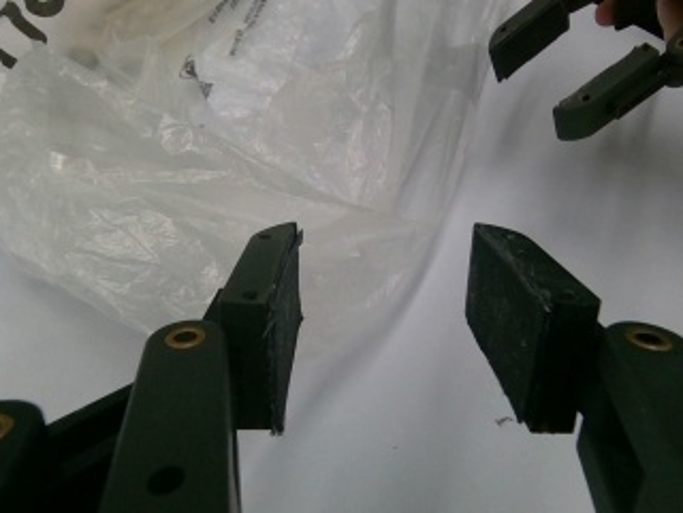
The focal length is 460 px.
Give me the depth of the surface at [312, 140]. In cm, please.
23.8 centimeters
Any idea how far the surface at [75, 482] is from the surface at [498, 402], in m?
0.169 meters
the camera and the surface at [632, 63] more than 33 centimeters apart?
no
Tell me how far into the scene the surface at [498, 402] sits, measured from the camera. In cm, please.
19.4 centimeters
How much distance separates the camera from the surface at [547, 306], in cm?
7.4 centimeters
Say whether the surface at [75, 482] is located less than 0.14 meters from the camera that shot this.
yes
